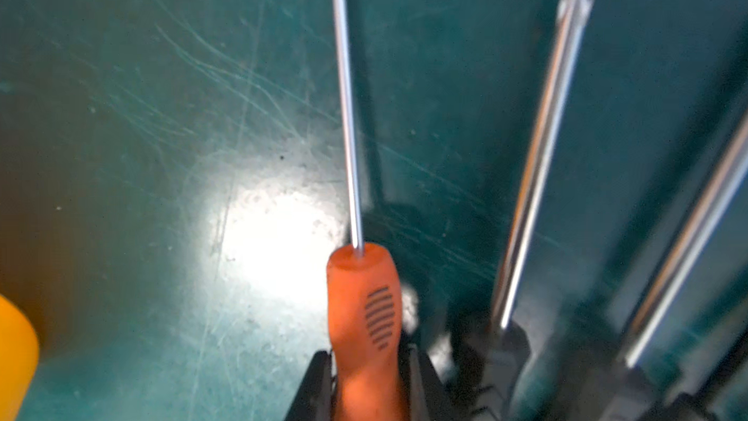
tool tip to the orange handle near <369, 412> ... 0.6 in
